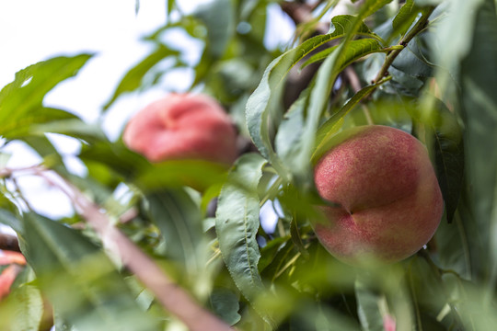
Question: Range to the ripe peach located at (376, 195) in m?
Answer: 0.482

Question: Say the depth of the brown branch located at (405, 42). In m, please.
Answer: 0.467

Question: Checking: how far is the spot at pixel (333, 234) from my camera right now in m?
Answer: 0.493

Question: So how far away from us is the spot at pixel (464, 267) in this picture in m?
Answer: 0.582

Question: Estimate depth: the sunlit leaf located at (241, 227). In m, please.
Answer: 0.476

